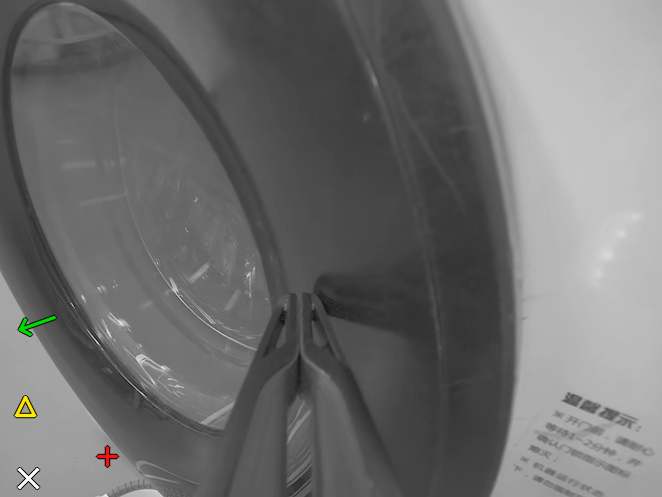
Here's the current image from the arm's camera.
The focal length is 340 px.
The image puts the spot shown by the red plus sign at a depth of 52 centimeters.
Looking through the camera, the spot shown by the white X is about 47 centimeters away.
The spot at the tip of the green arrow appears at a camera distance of 73 centimeters.
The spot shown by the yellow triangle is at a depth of 57 centimeters.
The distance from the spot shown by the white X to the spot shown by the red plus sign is 12 centimeters.
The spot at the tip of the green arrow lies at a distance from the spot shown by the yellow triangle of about 26 centimeters.
